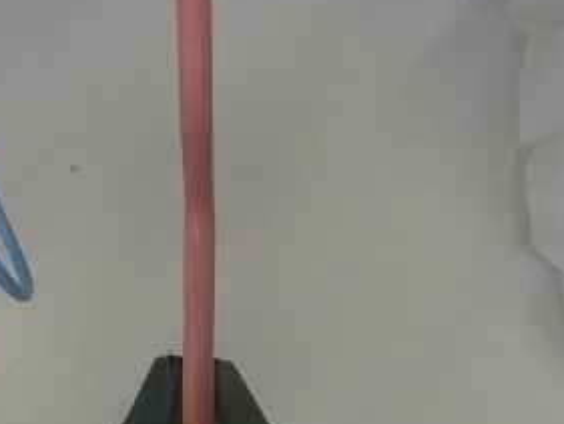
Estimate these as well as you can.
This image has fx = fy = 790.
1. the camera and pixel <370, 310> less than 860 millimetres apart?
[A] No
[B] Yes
B
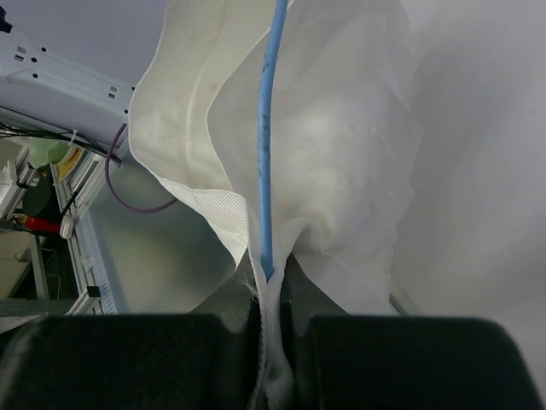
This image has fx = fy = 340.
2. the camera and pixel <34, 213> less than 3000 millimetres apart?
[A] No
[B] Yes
B
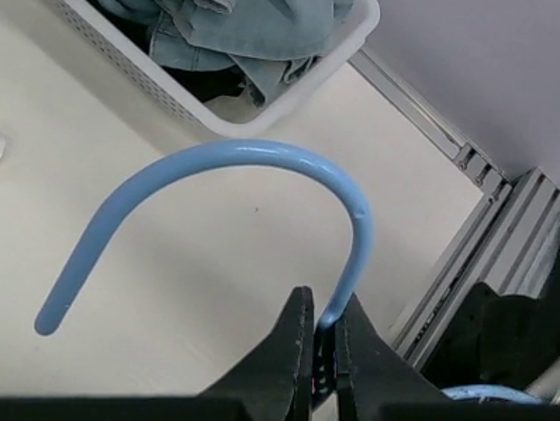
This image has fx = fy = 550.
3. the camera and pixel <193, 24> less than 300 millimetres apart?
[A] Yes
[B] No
B
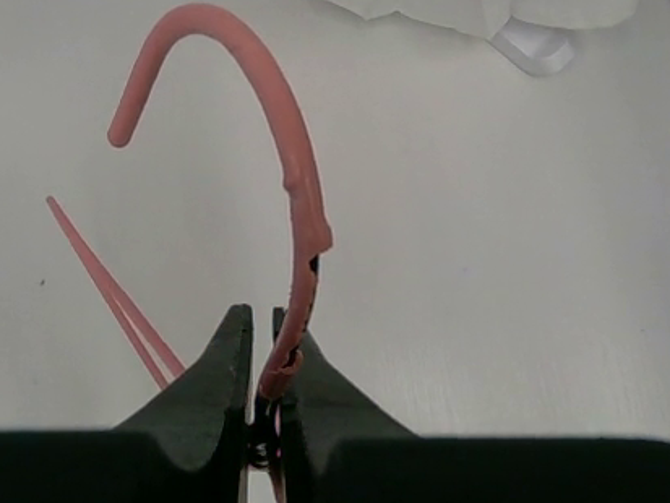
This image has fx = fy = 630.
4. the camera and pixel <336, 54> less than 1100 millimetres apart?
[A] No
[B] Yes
B
